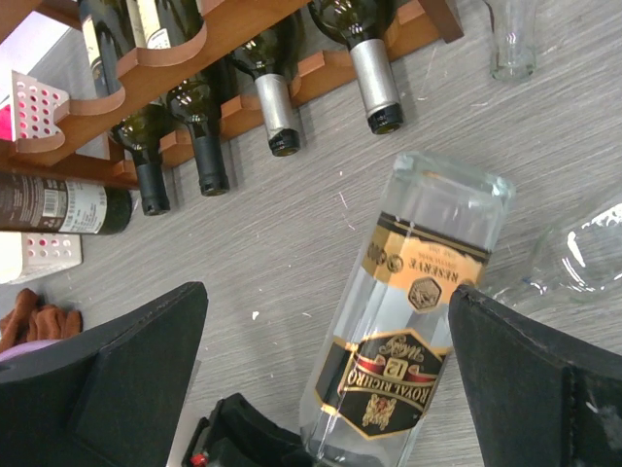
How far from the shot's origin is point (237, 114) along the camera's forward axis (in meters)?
0.415

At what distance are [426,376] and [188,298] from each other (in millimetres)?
161

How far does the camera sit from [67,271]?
2.125ft

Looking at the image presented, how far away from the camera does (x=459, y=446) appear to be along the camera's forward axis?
319 mm

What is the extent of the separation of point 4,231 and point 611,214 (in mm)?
551

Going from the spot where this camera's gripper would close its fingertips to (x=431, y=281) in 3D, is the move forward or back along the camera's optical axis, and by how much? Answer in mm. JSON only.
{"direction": "forward", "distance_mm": 81}

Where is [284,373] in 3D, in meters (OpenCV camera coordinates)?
(-0.026, 0.138, 0.416)

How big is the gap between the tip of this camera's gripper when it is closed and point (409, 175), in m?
0.112

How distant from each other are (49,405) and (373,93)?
0.989 feet

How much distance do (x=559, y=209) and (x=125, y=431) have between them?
0.976ft

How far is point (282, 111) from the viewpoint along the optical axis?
14.84 inches

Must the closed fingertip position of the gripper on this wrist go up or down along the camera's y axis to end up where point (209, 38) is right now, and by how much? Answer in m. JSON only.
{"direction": "up", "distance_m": 0.154}

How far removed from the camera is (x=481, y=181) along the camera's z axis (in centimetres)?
22.8

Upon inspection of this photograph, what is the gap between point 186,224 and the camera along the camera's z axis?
19.84 inches

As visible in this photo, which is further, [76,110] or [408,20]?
[76,110]

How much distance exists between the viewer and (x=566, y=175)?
0.286 m

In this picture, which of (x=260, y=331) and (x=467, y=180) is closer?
(x=467, y=180)

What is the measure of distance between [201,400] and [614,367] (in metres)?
0.477

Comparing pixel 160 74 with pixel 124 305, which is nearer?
pixel 160 74

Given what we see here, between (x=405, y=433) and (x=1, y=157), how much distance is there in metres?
0.444

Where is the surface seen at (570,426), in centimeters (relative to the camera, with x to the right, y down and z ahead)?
(4.5, 3.4, 7.0)

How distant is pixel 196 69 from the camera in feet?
1.070

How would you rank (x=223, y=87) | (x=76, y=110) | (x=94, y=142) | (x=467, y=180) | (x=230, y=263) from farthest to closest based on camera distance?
(x=94, y=142) > (x=230, y=263) > (x=223, y=87) > (x=76, y=110) > (x=467, y=180)

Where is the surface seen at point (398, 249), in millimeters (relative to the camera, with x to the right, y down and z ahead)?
(49, 9, 231)

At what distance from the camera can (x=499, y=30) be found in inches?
11.20

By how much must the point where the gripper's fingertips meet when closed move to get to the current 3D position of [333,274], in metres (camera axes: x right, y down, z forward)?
(0.017, 0.018, 0.239)

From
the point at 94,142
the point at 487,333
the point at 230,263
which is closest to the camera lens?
the point at 487,333
